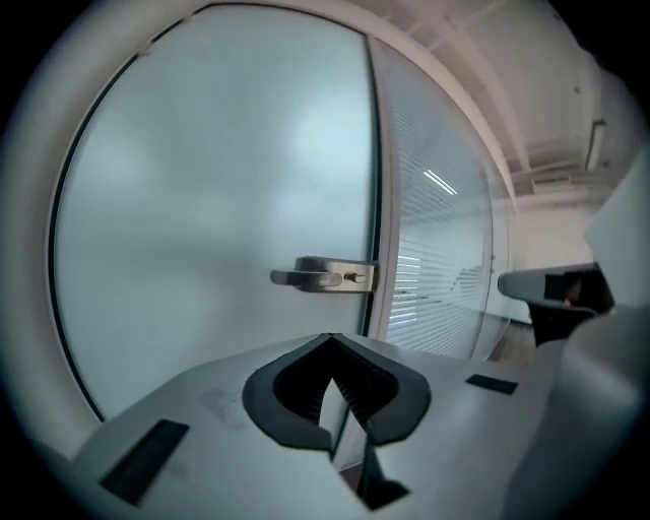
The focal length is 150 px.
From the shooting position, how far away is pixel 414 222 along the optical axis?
0.41 meters

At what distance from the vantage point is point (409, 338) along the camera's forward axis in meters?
0.45

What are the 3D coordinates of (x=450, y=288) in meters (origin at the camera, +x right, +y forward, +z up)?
(0.521, 0.545, -0.128)

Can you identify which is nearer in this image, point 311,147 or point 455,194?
point 311,147

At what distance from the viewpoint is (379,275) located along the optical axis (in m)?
0.34

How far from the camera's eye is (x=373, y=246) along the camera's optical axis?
356mm

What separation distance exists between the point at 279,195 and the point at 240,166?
96 millimetres

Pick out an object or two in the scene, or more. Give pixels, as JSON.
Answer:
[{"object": "handle", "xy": [326, 276]}]

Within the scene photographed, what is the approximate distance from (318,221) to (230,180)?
7.34 inches

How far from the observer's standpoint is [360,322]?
354mm

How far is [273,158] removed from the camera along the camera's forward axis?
0.853 ft

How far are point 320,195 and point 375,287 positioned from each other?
0.24m

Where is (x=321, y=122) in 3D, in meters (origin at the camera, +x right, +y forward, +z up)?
(-0.015, 0.292, 0.324)

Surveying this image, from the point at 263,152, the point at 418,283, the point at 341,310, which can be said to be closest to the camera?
the point at 263,152

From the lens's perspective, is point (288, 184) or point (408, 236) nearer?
point (288, 184)

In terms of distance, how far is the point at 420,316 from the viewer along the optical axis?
0.46m

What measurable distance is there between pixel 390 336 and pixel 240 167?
0.55 meters

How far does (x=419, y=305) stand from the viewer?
0.45 m
